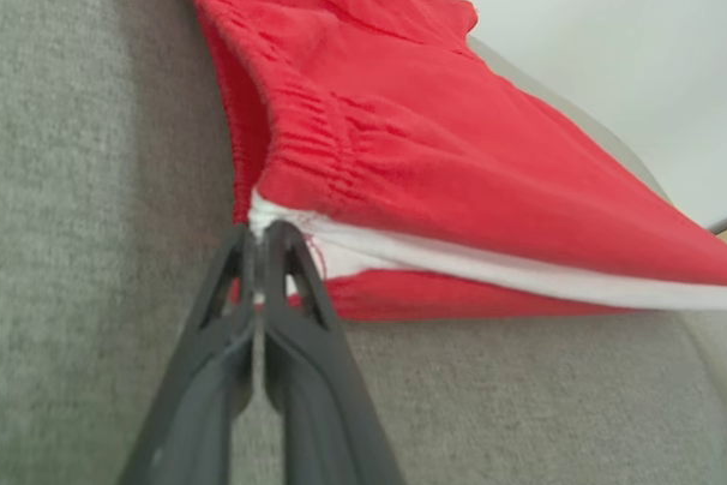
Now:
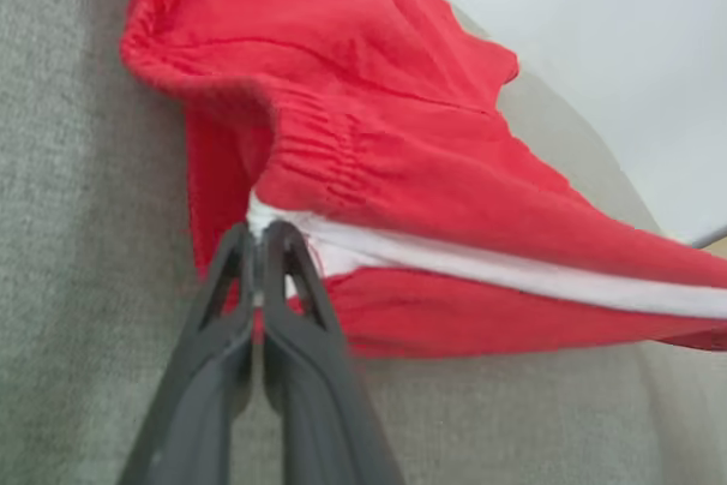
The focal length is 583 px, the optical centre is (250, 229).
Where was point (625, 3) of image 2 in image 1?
[632, 38]
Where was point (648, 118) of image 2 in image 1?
[647, 144]
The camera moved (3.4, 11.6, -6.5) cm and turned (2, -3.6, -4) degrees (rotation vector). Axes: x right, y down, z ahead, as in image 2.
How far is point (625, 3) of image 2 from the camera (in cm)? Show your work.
Match in image 1: (632, 38)
Lens distortion: too large to triangulate
Depth ≈ 71.1 cm
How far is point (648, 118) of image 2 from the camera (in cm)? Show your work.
Match in image 1: (647, 144)
Lens distortion: too large to triangulate
Depth ≈ 85.8 cm
